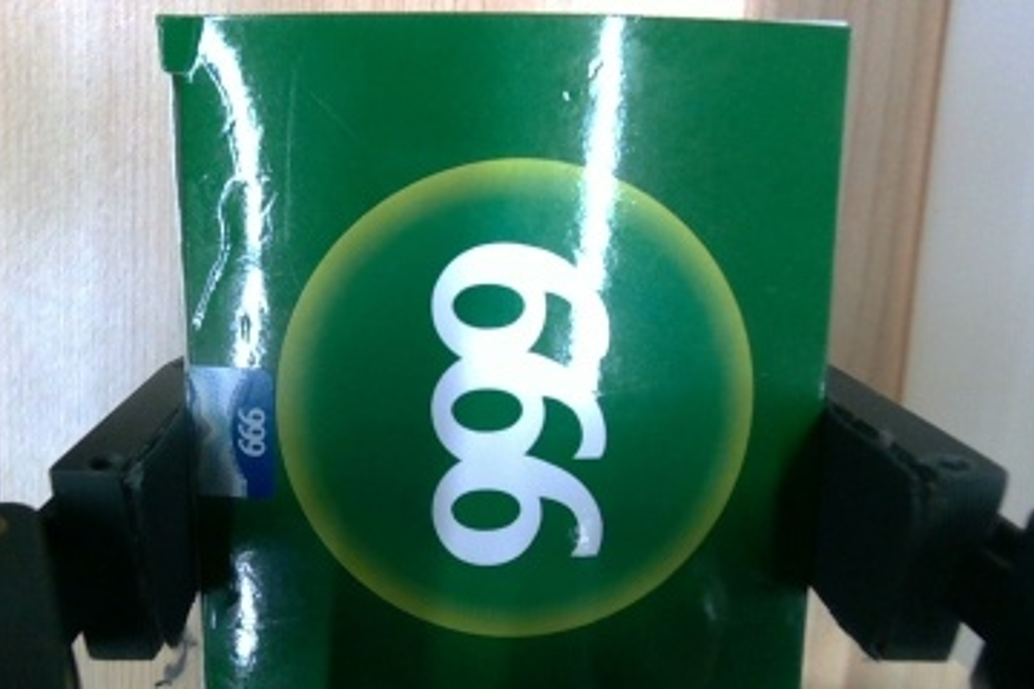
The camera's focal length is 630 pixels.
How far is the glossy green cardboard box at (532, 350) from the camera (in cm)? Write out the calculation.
Physical span ≈ 7.5 cm
Edges: (189, 349), (824, 352)
Apparent span = √((824 − 189)² + (352 − 349)²) = 635 px
Distance = focal length × physical span ÷ apparent span = 630 × 7.5 ÷ 635 = 7.4 cm
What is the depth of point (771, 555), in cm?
7.7
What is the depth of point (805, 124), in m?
0.07
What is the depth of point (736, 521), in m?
0.08
